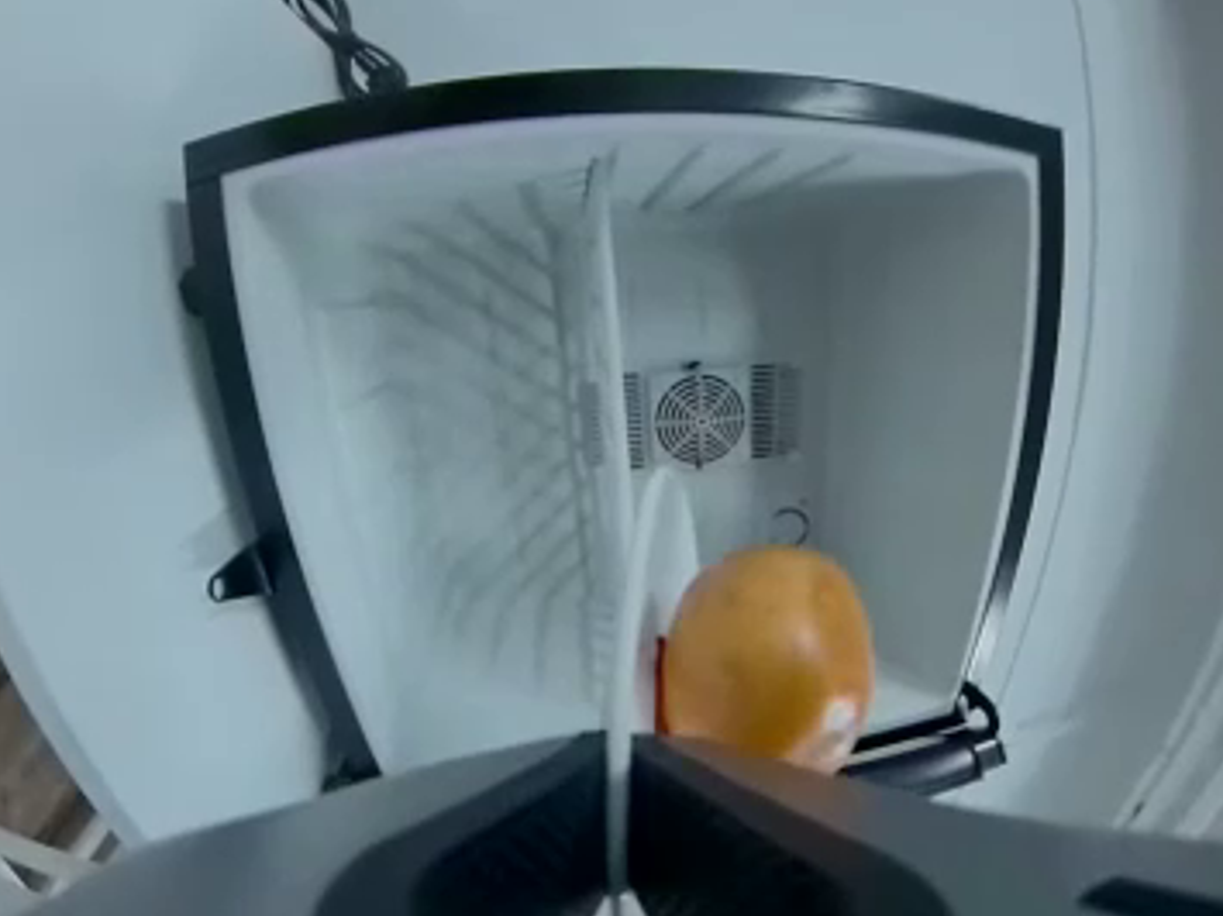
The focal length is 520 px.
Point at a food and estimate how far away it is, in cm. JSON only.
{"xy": [759, 652], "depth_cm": 13.4}
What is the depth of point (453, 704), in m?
0.373
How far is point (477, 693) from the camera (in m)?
0.386
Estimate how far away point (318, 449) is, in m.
0.265
